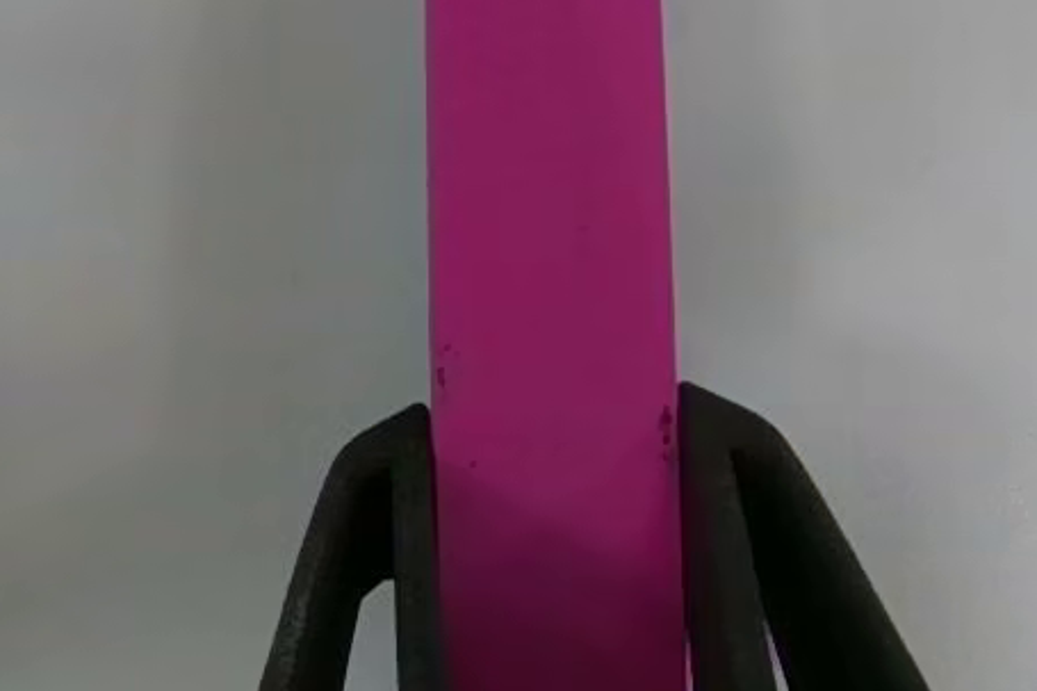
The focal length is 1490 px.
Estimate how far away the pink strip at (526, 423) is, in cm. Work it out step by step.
Actual span: about 2.0 cm
Edges: (433, 427), (672, 418)
Span in the image = sqrt((672 - 433)^2 + (427 - 418)^2) = 239 px
Depth = focal length * actual span / span in the image = 1490 * 2.0 / 239 = 12.5 cm
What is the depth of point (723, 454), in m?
0.12
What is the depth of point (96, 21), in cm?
14.1
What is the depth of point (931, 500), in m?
0.15
